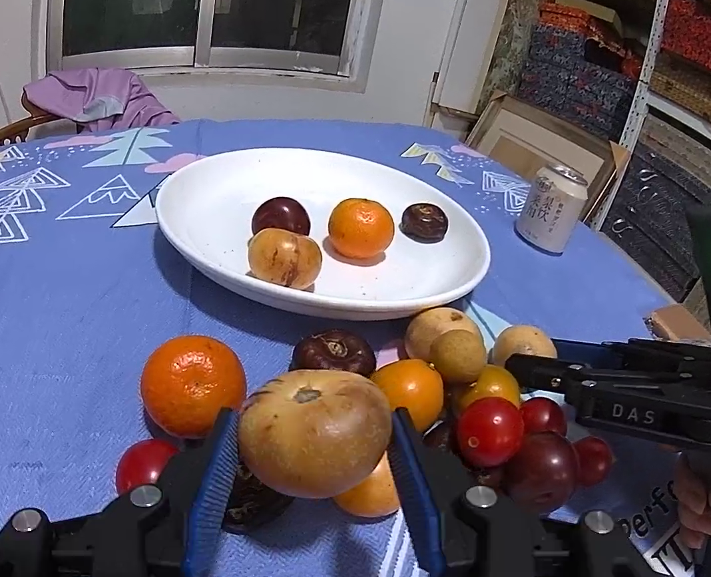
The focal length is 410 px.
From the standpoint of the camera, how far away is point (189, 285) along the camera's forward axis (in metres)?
0.251

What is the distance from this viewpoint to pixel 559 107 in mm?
1346

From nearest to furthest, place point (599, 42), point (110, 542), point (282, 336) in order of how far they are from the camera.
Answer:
point (110, 542)
point (282, 336)
point (599, 42)

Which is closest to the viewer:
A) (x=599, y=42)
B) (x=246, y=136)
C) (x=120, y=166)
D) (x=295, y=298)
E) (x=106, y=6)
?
(x=295, y=298)

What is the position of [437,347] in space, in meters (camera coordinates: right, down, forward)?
(0.040, 0.028, 0.194)

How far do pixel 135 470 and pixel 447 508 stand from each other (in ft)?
0.367

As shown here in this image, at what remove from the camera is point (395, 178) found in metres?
0.405

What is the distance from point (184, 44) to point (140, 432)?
57.51 inches

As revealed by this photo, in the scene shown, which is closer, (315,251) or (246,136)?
(315,251)

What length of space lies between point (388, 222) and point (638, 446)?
24.0 centimetres

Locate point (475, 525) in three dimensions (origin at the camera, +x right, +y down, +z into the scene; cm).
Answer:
(2.6, 4.7, 7.0)

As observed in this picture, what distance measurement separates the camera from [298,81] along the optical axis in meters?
1.316

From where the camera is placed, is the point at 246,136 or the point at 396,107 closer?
the point at 246,136

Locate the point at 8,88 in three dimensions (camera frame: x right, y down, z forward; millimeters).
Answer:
(-1086, -687, 845)

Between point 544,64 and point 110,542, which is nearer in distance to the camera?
point 110,542

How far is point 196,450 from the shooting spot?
0.295 feet

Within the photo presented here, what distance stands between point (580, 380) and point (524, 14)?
1774mm

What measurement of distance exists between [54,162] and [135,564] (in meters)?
0.497

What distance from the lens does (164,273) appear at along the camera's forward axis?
256 millimetres

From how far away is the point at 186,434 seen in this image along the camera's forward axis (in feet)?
0.490

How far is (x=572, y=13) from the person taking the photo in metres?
1.174

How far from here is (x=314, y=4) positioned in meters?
1.255

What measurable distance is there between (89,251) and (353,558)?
27.1cm
